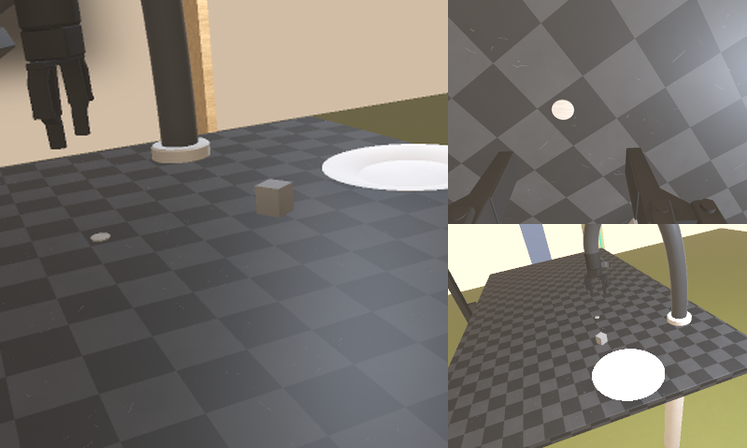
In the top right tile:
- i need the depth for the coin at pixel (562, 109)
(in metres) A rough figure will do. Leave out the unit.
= 0.21
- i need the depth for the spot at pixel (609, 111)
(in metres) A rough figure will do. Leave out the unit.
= 0.21
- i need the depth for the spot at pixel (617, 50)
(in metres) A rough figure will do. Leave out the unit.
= 0.18
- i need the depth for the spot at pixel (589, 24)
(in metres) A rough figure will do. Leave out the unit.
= 0.17
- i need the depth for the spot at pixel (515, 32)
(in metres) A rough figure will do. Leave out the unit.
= 0.17
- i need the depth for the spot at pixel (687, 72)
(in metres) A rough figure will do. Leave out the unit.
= 0.20
